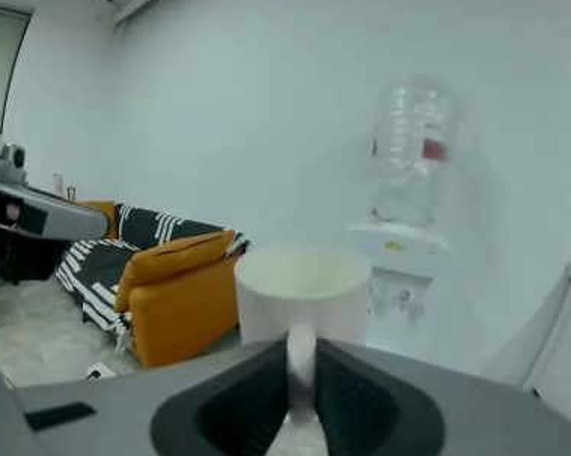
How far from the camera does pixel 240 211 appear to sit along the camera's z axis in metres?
1.29

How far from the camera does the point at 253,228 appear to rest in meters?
1.27

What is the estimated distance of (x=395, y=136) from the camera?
61.9 cm

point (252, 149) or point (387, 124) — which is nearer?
point (387, 124)

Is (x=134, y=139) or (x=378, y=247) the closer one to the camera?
(x=378, y=247)

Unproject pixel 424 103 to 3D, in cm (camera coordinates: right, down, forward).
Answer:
(40.7, -37.4, 55.8)

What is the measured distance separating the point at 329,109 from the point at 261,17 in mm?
836

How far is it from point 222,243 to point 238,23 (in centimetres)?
142.6

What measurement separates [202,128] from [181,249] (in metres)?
0.90

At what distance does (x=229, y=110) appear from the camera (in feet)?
4.16

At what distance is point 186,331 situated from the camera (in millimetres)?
902

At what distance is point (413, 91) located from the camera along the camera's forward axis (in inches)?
22.67

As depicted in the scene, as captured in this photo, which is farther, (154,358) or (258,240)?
(258,240)

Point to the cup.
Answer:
(302, 292)

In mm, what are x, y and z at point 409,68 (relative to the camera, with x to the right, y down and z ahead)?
(539, -712, 805)

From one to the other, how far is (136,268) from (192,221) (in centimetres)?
78.0

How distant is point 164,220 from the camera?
1560 mm

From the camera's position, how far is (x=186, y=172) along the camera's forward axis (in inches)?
58.08
